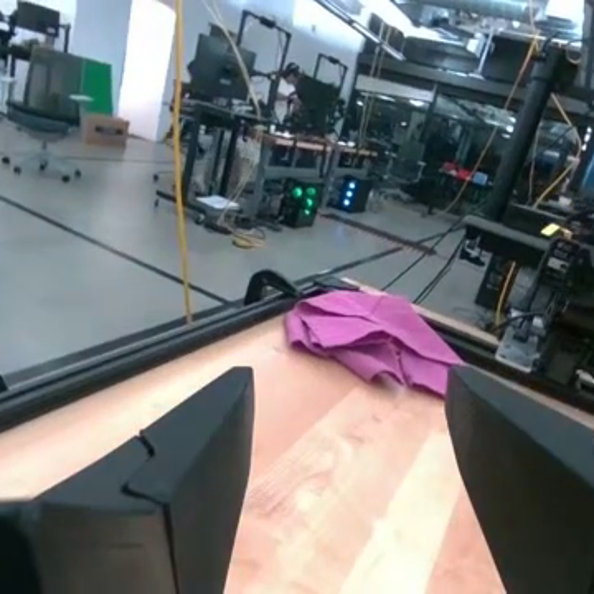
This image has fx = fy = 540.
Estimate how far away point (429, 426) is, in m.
0.553
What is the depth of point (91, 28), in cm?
489.5
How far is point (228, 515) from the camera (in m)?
0.084
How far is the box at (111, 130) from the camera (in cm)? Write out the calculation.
Actual span ≈ 40.4 cm
Opposite edges: (83, 128), (128, 132)
Span in the image = sqrt((128 - 83)^2 + (132 - 128)^2) = 45 px
Distance = focal length * actual span / span in the image = 540 * 40.4 / 45 = 484.8 cm
